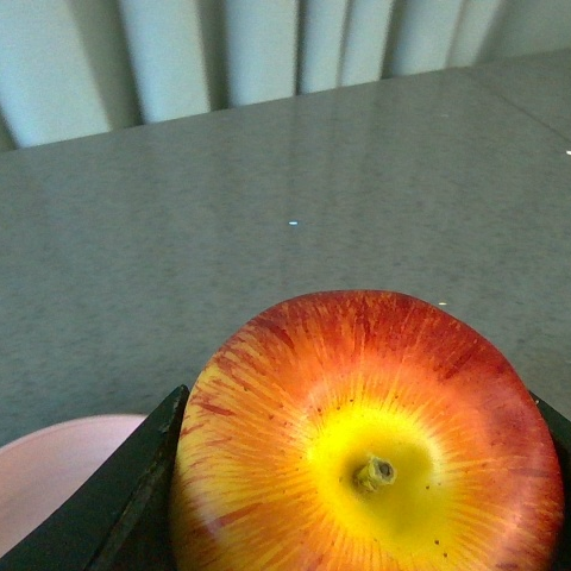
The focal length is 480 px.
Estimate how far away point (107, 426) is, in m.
0.253
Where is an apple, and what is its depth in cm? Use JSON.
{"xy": [362, 433], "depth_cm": 7.4}
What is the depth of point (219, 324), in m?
0.338
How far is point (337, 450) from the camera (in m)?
0.072
